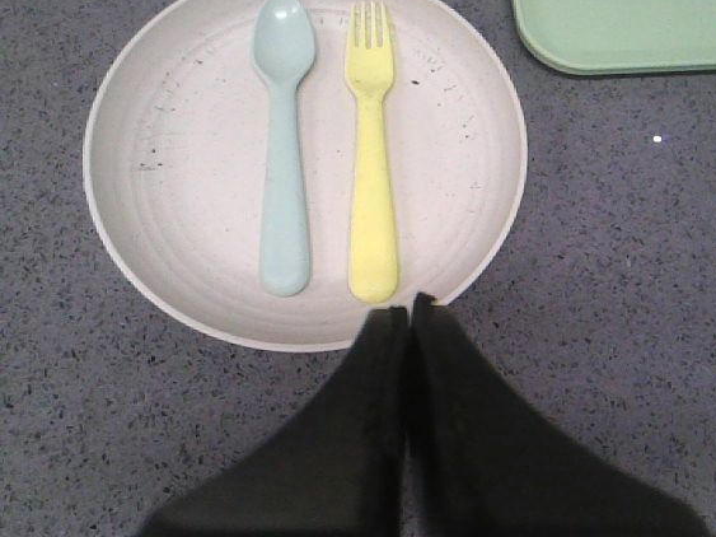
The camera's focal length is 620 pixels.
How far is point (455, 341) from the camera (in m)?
0.101
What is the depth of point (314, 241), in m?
0.296
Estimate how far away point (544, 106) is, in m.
0.334
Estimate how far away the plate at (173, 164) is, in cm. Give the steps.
Real size ≈ 19.7 cm
Opposite edges: (104, 241), (502, 67)
Size in the image = sqrt((502 - 104)^2 + (241 - 67)^2) = 434 px
Depth = focal length * real size / size in the image = 620 * 19.7 / 434 = 28.1 cm
